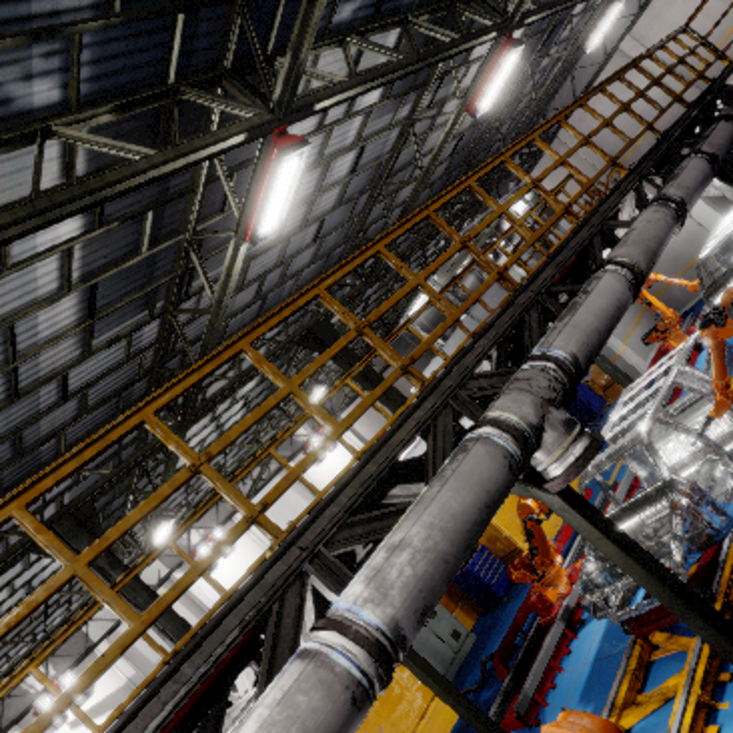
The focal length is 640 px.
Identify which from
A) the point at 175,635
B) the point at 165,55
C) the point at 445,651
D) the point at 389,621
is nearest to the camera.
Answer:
the point at 389,621

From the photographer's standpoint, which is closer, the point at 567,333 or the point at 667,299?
the point at 567,333

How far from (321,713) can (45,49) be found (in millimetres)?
6630

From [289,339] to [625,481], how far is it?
884 centimetres

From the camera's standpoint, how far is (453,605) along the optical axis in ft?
49.1

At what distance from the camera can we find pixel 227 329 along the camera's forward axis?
51.0 ft

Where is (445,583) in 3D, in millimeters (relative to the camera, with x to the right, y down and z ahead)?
(472, 1326, 3750)

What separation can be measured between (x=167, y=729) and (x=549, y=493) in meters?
3.37

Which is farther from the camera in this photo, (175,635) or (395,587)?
(175,635)

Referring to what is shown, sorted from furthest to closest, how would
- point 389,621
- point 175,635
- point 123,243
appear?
1. point 175,635
2. point 123,243
3. point 389,621

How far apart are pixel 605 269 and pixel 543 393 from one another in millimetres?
2300

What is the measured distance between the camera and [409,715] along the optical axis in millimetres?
10983

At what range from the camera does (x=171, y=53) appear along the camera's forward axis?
7.97 m

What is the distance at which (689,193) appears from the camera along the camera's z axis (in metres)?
8.47

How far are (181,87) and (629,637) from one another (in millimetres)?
9253

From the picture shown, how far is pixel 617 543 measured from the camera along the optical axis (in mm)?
5100

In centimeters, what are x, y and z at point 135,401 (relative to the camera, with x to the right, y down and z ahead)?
(-511, 85, 1397)

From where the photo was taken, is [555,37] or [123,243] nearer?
[123,243]

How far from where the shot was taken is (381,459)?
473cm

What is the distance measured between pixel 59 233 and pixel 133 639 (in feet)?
21.5

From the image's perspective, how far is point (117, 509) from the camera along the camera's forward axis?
18047 mm

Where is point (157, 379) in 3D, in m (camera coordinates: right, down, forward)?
(-4.54, 0.36, 13.78)

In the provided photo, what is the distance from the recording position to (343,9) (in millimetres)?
10607
